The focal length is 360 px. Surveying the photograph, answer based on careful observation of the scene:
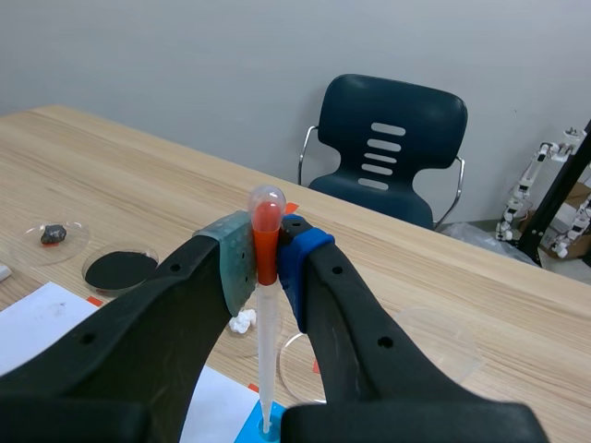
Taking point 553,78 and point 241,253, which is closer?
point 241,253

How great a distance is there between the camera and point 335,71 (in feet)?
3.80

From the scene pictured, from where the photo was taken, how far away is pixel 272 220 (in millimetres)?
102

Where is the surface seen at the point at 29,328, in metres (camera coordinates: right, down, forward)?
(-0.287, 0.115, 0.376)

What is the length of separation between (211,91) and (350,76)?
43.7 cm

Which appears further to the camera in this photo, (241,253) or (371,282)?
(371,282)

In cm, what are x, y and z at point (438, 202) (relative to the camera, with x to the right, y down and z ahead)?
(63.6, -7.8, 167.2)

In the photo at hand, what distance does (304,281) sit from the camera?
0.10 m

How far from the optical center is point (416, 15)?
1095mm

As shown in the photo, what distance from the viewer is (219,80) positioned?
1110mm

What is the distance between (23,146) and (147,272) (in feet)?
1.47

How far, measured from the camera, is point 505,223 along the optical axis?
1684 millimetres

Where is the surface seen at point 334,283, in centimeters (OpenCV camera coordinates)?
(0.7, 1.4, 8.0)

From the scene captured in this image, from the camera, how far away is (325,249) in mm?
95

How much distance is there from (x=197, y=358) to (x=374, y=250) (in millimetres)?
482

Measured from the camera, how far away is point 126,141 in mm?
736

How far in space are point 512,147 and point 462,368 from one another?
4.829 ft

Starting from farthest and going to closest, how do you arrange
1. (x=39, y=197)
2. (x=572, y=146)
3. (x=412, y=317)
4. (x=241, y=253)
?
(x=572, y=146) > (x=39, y=197) > (x=412, y=317) > (x=241, y=253)

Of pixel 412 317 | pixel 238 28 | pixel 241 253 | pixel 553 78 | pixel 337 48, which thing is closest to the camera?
pixel 241 253

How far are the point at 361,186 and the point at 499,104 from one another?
648 millimetres

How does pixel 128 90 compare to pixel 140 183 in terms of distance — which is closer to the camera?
pixel 140 183

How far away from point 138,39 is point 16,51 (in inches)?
13.10

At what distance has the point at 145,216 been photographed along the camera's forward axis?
1.806 ft
